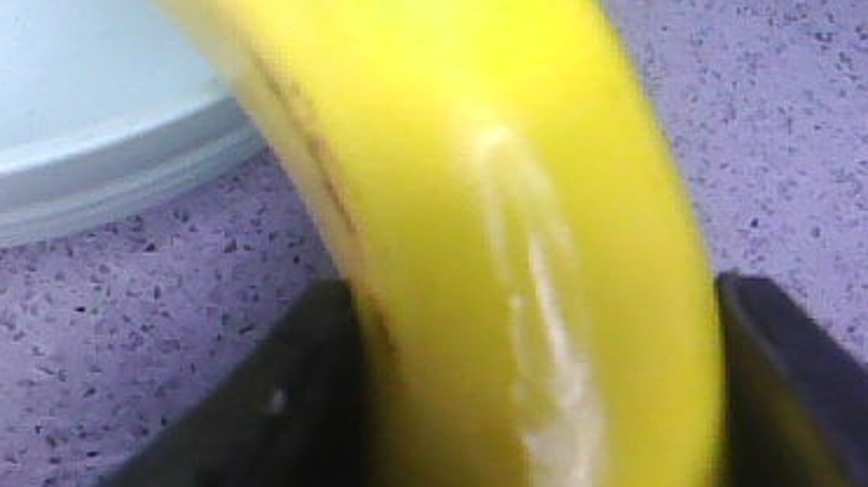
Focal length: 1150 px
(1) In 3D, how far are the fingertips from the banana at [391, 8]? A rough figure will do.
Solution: Distance is 5cm.
